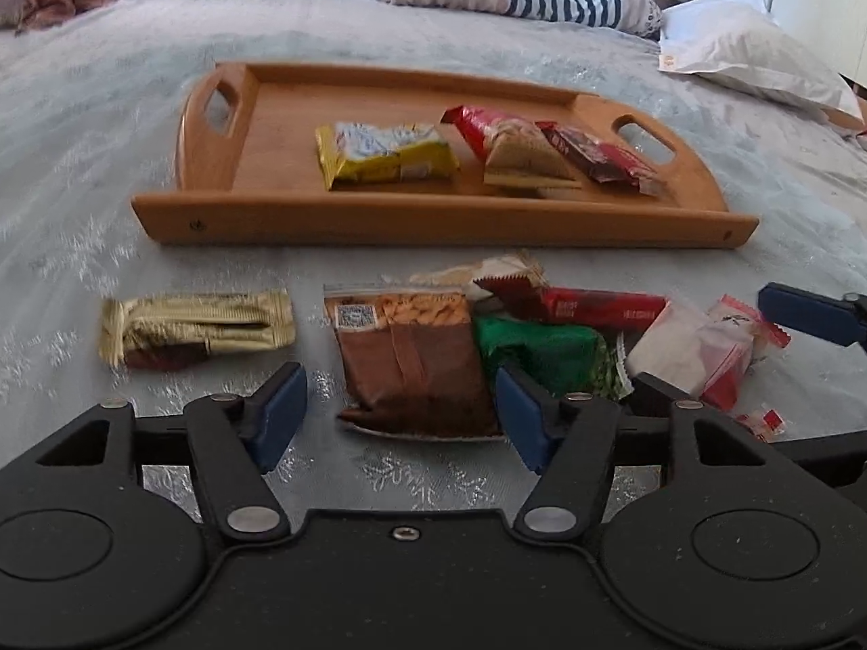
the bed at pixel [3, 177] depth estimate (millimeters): 248
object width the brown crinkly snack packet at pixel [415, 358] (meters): 0.042
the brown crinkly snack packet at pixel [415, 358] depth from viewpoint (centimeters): 15.2
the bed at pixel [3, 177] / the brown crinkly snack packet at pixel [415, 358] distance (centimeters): 29.3
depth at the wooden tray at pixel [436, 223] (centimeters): 24.6
